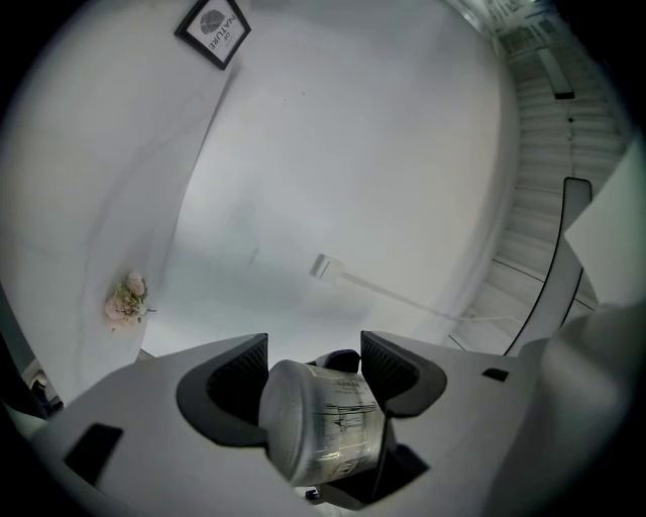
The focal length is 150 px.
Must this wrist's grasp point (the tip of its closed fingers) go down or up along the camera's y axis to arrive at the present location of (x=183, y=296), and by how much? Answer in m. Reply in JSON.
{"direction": "down", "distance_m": 0.092}

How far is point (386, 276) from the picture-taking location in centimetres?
78.6

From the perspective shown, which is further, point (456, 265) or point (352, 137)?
point (456, 265)

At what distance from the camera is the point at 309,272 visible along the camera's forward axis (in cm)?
65.9

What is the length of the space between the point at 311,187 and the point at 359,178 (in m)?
0.213

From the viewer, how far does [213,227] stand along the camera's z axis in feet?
1.457

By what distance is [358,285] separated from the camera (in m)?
0.746

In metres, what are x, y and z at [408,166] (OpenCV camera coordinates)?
(0.425, -0.465, 0.629)

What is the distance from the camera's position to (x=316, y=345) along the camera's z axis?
819 millimetres

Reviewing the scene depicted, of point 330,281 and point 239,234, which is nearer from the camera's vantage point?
point 239,234

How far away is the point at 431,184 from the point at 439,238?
1.108 ft

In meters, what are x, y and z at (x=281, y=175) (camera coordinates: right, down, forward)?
(-0.150, -0.305, 0.499)

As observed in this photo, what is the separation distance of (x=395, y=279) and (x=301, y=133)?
826 mm

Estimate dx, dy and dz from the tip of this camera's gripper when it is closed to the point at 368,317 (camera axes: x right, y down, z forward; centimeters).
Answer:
(26.4, 28.9, 73.6)

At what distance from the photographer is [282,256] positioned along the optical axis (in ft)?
1.970

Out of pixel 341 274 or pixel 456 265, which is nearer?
pixel 341 274

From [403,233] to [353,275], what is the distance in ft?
1.114

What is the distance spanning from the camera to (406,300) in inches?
35.13

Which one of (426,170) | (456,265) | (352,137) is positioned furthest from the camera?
(456,265)

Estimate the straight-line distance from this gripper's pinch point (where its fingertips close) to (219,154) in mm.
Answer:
499

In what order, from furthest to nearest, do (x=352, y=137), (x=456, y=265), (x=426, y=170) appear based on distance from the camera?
(x=456, y=265), (x=426, y=170), (x=352, y=137)

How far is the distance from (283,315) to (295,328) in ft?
0.359

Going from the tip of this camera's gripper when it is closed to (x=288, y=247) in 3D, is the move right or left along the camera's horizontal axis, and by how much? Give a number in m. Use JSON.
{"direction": "left", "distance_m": 0.145}

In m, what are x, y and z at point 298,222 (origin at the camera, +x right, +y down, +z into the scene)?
(-0.094, -0.143, 0.574)

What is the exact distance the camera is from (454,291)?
3.308 ft

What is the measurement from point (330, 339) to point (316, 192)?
781 millimetres

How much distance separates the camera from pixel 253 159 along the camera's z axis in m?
0.404
